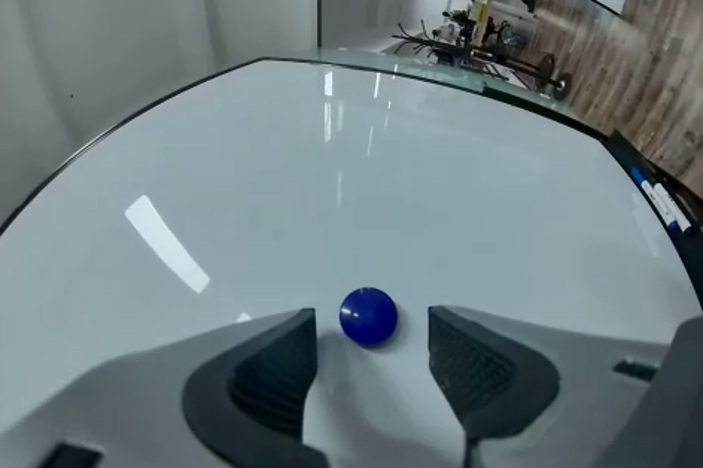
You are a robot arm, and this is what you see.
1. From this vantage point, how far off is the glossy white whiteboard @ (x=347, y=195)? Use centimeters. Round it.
Somewhere near 18 centimeters.
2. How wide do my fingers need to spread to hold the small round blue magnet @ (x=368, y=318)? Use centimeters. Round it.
3 centimeters, roughly.
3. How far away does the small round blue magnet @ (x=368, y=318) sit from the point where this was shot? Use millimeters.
Looks like 100 millimeters.
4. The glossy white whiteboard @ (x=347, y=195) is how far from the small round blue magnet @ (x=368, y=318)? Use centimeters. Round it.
The distance is about 10 centimeters.
